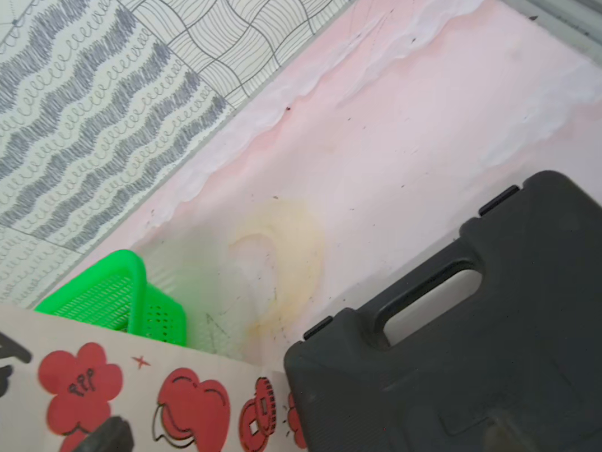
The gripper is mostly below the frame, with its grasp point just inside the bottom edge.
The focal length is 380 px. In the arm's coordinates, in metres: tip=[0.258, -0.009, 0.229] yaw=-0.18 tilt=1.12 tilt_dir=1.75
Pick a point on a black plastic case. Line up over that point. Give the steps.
Black plastic case: at (586, 355)
Spot straight below the gripper: (469, 449)
Offset right in the picture ≈ 0.064 m
Offset up in the picture ≈ 0.037 m
Picture right, in the arm's axes = (cos(yaw), sin(yaw)) = (cos(-0.18), sin(-0.18)) = (0.984, -0.179)
Picture up, in the arm's axes = (-sin(yaw), cos(yaw)) = (0.179, 0.984)
Move = offset right × picture right + offset up × picture up = 0.064 × (0.984, -0.179) + 0.037 × (0.179, 0.984) = (0.070, 0.025) m
New position = tip + move = (0.258, -0.009) + (0.070, 0.025) = (0.328, 0.016) m
Distance to move = √(0.070² + 0.025²) = 0.074 m
Lined up already (within 0.02 m)? 0.074 ≥ 0.02, so no
